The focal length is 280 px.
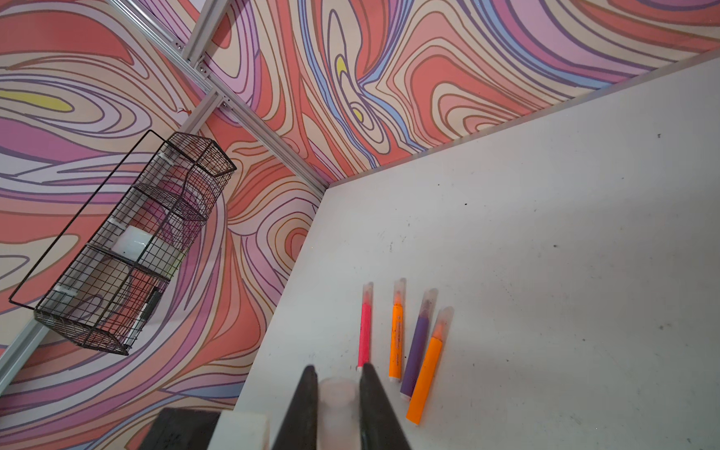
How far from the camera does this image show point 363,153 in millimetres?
712

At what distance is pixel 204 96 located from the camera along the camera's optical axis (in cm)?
64.6

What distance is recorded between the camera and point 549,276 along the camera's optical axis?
335 millimetres

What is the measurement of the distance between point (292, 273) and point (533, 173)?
54.0 cm

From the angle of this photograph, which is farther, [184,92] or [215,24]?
[184,92]

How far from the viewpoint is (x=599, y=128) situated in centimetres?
39.2

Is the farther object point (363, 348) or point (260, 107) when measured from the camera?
point (260, 107)

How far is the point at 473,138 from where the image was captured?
0.56 metres

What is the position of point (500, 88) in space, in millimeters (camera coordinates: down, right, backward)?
(-215, 233, -488)

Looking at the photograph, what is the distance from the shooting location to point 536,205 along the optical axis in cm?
38.9

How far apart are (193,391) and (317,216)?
18.93 inches

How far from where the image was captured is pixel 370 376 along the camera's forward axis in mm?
86

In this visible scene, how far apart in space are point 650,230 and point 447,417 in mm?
274

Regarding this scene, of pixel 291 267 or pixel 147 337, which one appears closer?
pixel 147 337

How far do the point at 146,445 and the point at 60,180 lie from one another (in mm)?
605

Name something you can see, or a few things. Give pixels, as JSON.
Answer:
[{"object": "clear pen cap", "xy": [337, 396]}]

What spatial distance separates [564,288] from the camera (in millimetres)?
319

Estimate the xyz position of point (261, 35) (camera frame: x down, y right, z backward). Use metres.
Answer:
(-0.359, -0.202, -0.537)
